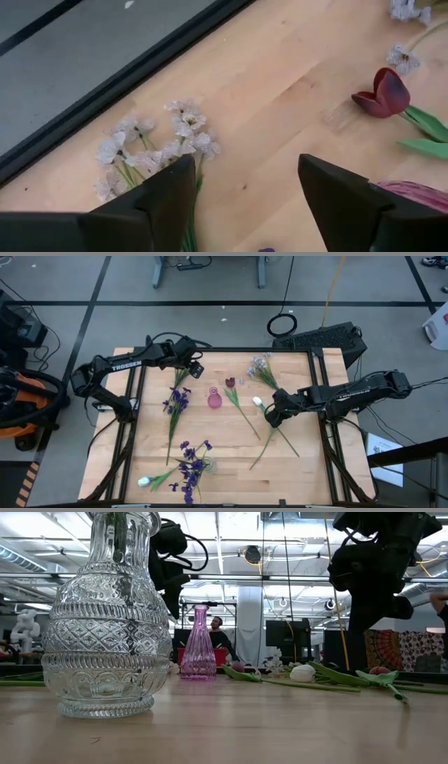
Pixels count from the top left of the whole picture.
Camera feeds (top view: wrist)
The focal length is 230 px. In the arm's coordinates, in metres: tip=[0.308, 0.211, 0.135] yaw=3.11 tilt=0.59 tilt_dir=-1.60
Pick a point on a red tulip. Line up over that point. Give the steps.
Red tulip: at (384, 94)
Where the gripper would land: (235, 178)
Gap right in the picture: about 0.148 m
Gap up in the picture: about 0.080 m
Picture right, in the arm's axes = (cos(yaw), sin(yaw)) = (cos(3.11), sin(3.11)) = (-1.000, 0.032)
Picture up, in the arm's axes = (-sin(yaw), cos(yaw)) = (-0.032, -1.000)
Move = gap right * picture right + gap up * picture up = 0.148 * (-1.000, 0.032) + 0.080 * (-0.032, -1.000) = (-0.151, -0.075) m
Goal = tip + move = (0.308, 0.211) + (-0.151, -0.075) = (0.157, 0.136) m
Distance to move = sqrt((-0.151)^2 + (-0.075)^2) = 0.169 m
Already lined up (within 0.02 m)? 0.169 >= 0.02, so no
